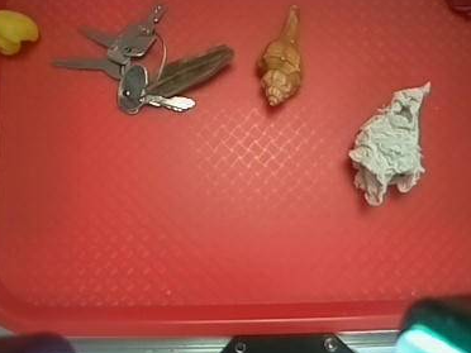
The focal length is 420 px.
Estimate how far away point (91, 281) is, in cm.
28.7
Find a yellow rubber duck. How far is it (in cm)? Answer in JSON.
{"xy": [13, 30], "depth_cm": 28.3}
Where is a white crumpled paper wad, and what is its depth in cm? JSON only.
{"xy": [390, 144], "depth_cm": 27.4}
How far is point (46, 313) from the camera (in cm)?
28.0
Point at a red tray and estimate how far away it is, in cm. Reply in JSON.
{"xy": [244, 271], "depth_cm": 29.1}
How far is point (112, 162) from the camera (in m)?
0.29
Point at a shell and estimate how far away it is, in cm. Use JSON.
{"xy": [281, 58], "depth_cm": 27.6}
